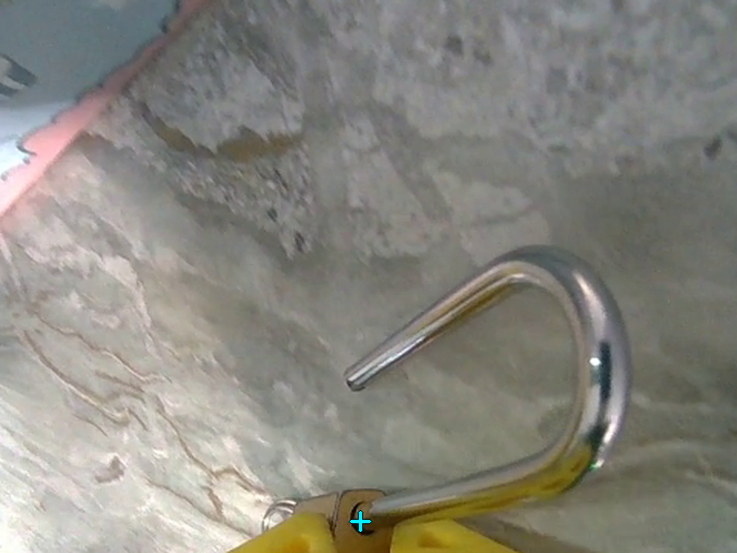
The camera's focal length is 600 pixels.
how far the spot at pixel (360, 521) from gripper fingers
~8 millimeters
